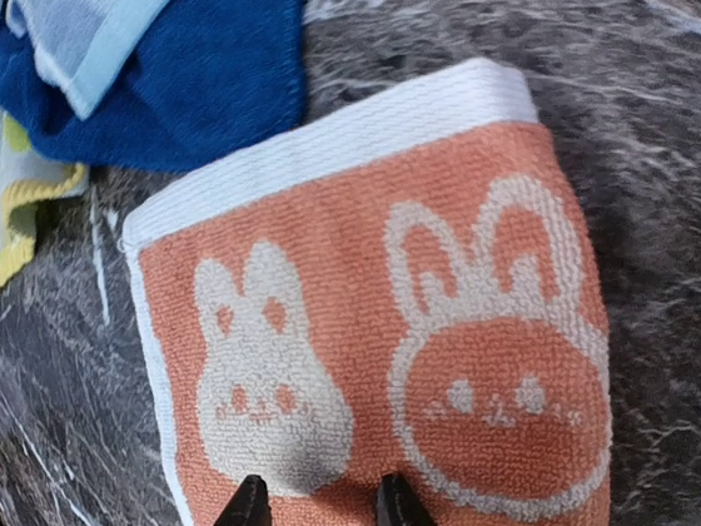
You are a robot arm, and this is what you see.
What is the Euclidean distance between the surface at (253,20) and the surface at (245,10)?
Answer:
4 millimetres.
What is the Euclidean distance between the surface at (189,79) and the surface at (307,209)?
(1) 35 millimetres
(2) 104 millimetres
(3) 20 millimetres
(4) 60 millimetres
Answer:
(4)
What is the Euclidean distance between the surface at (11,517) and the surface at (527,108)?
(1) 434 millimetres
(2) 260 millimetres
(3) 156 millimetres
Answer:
(1)
